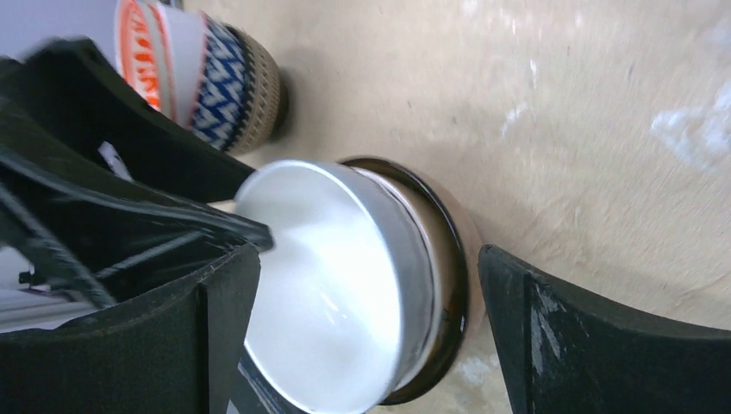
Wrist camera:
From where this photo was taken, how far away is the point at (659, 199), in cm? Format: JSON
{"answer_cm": 16.5}
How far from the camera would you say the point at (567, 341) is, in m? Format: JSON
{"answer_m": 0.083}
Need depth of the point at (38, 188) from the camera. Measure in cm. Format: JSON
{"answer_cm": 14.3}
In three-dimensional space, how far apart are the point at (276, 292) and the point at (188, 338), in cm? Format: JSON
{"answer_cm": 11.1}
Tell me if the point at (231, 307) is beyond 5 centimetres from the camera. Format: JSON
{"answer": true}
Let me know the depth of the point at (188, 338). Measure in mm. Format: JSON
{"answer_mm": 92}
